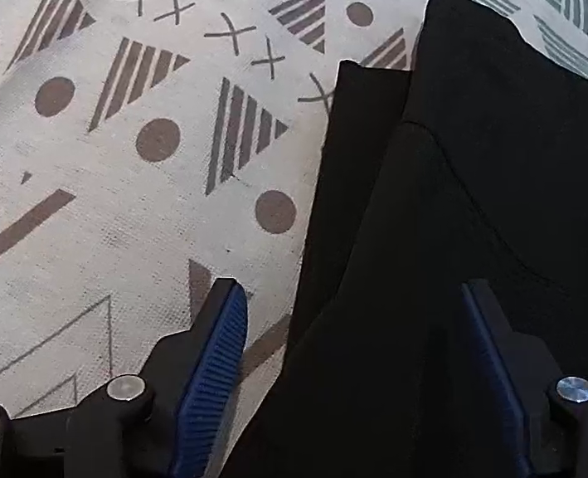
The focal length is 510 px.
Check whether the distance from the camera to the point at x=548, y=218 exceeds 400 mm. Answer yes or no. no
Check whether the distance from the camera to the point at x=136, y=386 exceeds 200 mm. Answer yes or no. no
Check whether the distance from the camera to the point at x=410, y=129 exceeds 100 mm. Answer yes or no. yes
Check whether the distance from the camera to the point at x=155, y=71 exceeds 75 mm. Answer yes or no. yes
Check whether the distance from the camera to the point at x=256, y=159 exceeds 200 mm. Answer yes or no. no
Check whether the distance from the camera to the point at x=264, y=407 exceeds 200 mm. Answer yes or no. no
